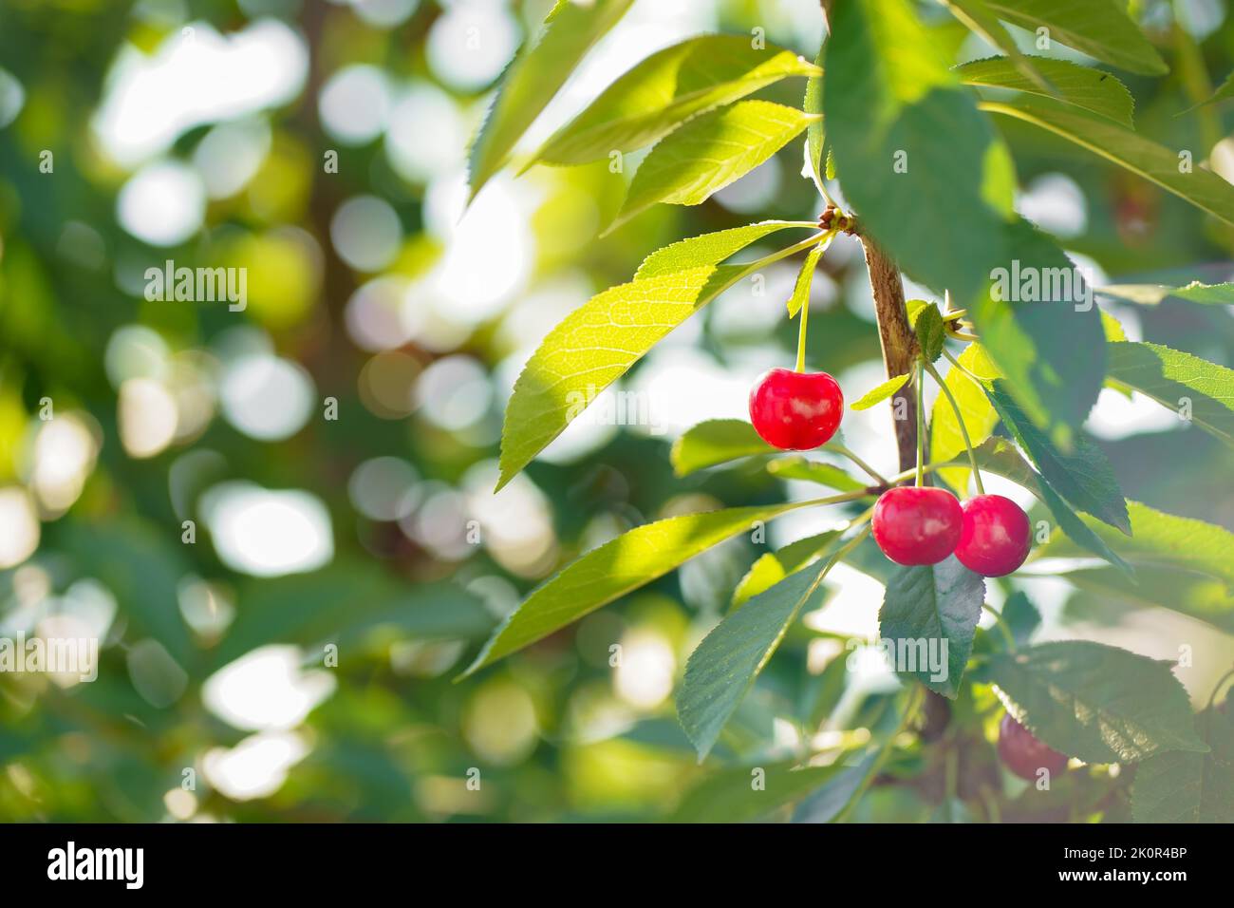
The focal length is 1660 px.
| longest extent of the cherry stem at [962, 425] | 0.028 m |
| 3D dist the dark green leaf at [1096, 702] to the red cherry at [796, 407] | 0.091 m |
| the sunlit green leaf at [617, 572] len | 0.083 m |
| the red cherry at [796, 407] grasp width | 0.020 m |
